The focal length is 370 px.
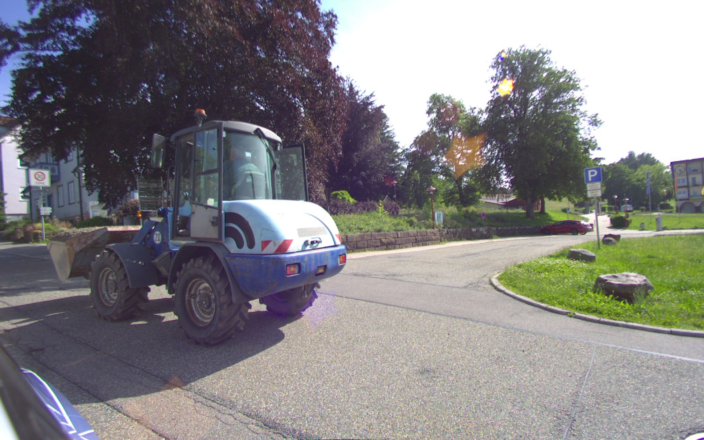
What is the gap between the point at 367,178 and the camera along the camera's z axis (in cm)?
5865

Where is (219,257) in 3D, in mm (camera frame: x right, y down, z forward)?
(-1598, 473, 4599)

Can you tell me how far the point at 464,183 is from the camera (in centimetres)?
6902

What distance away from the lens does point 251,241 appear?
12.9ft

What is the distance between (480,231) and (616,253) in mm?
18458

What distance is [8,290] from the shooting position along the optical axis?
24.6 ft

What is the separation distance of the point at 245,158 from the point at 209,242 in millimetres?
1117

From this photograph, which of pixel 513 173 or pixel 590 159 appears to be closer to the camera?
pixel 590 159

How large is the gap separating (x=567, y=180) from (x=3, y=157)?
57.8m

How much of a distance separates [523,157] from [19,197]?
49.9 meters

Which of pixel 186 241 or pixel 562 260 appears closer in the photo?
pixel 186 241

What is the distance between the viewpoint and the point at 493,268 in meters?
9.59

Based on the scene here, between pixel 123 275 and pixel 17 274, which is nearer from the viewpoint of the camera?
pixel 123 275

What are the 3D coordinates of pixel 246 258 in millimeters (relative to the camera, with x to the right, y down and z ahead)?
(-1029, 400, 3782)

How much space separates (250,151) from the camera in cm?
479

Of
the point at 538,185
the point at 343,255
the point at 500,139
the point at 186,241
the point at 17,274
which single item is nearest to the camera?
the point at 343,255

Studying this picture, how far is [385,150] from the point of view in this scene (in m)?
65.7

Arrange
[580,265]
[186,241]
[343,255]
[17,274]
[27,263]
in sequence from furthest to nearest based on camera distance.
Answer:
[27,263] → [17,274] → [580,265] → [186,241] → [343,255]

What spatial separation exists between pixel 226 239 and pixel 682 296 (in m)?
6.99

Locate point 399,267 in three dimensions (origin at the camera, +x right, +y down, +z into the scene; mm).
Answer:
(1544, 1382, 10702)

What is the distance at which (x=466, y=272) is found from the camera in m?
9.20

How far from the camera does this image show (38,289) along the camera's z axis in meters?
7.81

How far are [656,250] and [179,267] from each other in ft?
45.5
